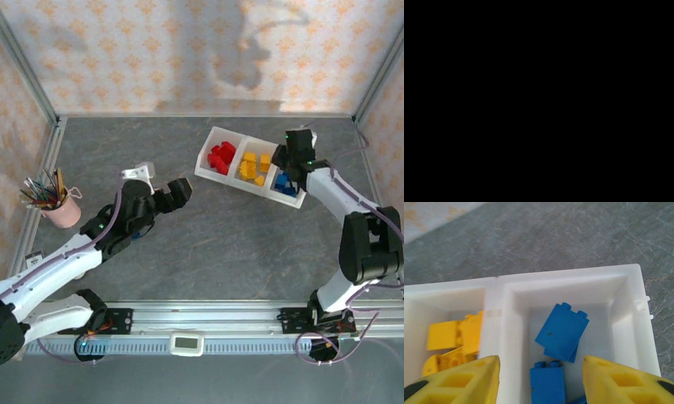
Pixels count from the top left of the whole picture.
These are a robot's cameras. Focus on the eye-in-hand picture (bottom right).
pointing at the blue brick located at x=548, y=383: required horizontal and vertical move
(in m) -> 0.01 metres right; 0.07 metres down
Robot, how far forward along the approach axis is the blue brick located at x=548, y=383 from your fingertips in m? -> 0.04 metres
